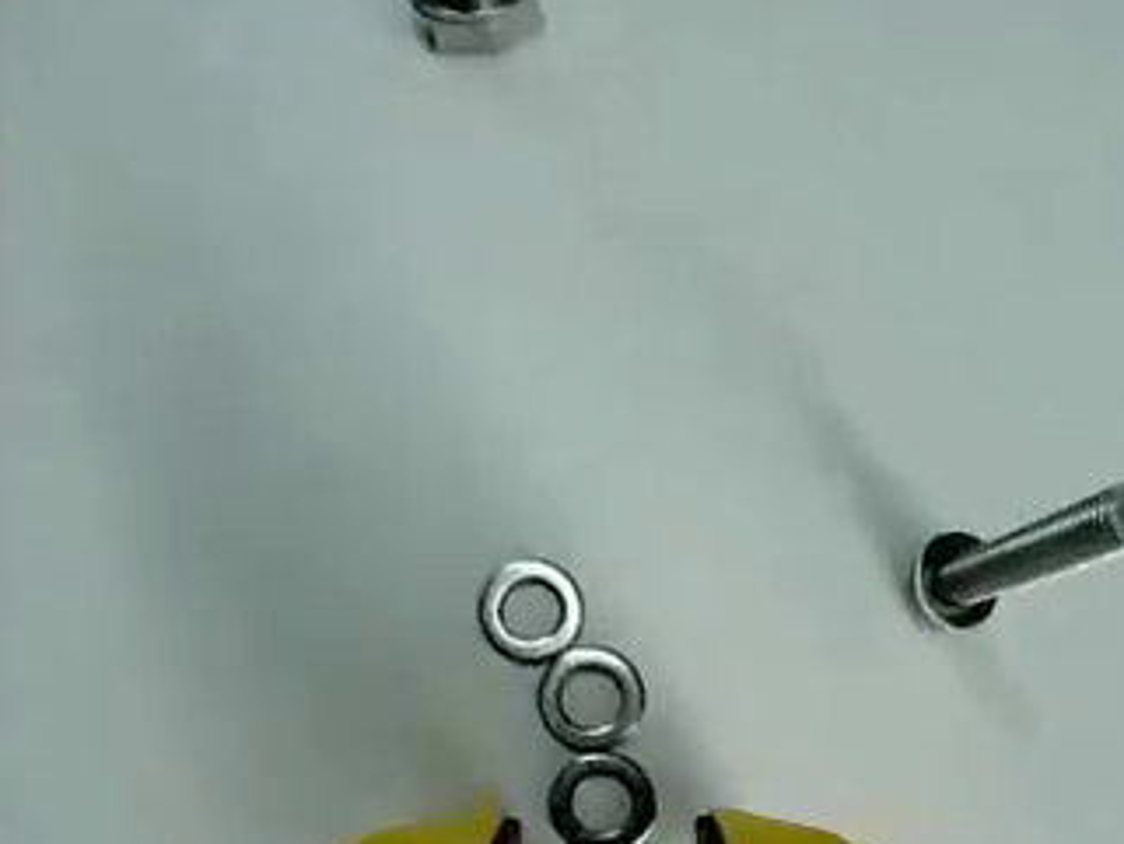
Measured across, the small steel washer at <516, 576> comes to 1.9 centimetres.
